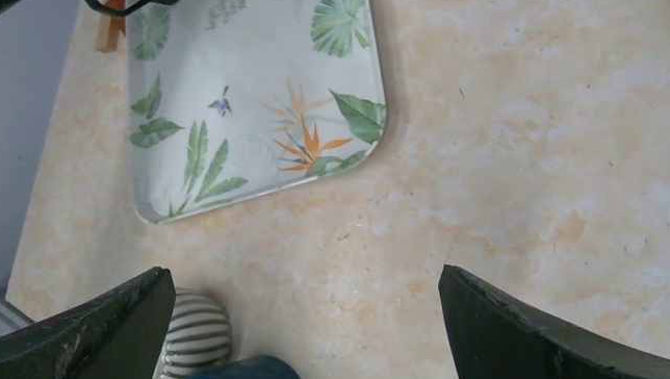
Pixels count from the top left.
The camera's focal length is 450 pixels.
How far away from the viewer does the point at (356, 162) sit, in inches? Format: JSON
Answer:
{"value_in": 14.4}
distance the point at (135, 339) and the point at (191, 221)
In inches, please. Format: JSON
Answer:
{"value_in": 14.3}
Say whether the point at (355, 199) sits closer to the lens than the point at (578, 82) does. Format: JSON
Answer:
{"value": false}
